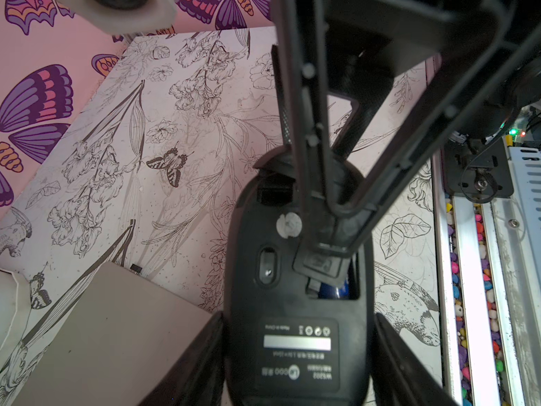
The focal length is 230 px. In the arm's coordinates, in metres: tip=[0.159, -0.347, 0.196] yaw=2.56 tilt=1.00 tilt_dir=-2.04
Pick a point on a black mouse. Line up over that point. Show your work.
Black mouse: at (298, 354)
Spot straight below the gripper: (299, 325)
Error right in the image ≈ 0.002 m
Error up in the image ≈ -0.009 m
Image right, in the arm's axes = (cos(yaw), sin(yaw)) = (cos(2.56), sin(2.56)) = (-0.836, 0.549)
Image up, in the arm's axes = (-sin(yaw), cos(yaw)) = (-0.549, -0.836)
Move = error right · image right + error up · image up = 0.002 · (-0.836, 0.549) + (-0.009) · (-0.549, -0.836) = (0.003, 0.009) m
New position = tip + move = (0.159, -0.347) + (0.003, 0.009) = (0.162, -0.338) m
Length of the move = √(0.003² + 0.009²) = 0.009 m
Lined up already (within 0.02 m)? 0.009 < 0.02, so yes
